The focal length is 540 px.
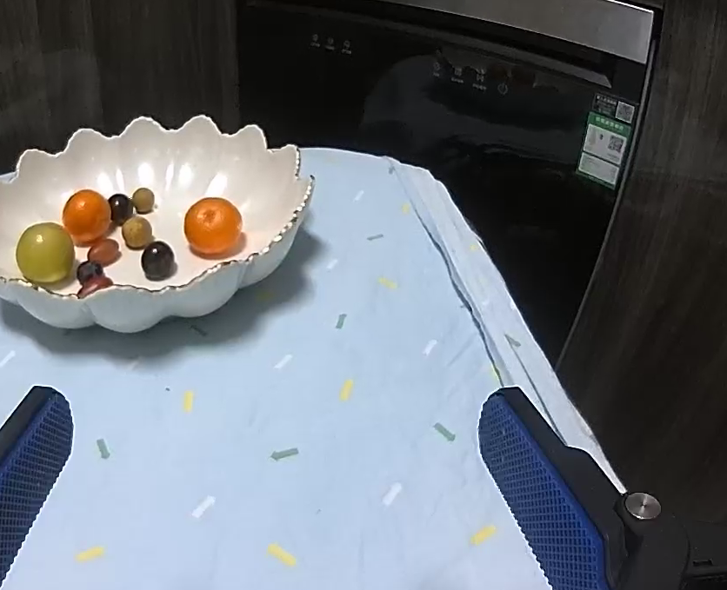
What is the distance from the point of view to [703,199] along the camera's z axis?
0.413 m

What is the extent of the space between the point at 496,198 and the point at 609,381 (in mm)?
248

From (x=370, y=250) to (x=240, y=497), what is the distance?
0.796 ft

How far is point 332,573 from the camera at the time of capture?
229 millimetres

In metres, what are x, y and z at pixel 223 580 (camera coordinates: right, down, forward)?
(-0.060, 0.135, 0.220)

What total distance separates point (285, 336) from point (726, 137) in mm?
404

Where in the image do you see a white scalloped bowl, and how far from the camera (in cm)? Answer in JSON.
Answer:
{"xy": [224, 288], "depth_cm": 31.8}

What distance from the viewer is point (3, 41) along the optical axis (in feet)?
1.640

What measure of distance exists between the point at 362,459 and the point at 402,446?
24mm

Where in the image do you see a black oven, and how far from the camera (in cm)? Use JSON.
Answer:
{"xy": [442, 90], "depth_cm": 55.7}

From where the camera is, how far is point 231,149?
18.83 inches

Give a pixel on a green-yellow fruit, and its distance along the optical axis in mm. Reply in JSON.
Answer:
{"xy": [45, 253], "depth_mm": 346}

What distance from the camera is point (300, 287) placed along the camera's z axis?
40.2cm

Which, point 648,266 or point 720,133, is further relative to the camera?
point 648,266

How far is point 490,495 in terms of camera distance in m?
0.266

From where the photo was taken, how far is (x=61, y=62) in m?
0.579

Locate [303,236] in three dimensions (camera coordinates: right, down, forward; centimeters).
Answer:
(-5.1, -5.0, 45.6)

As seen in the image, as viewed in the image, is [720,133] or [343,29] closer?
[720,133]

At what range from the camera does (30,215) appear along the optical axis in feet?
1.340

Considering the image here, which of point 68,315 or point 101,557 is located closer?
point 101,557
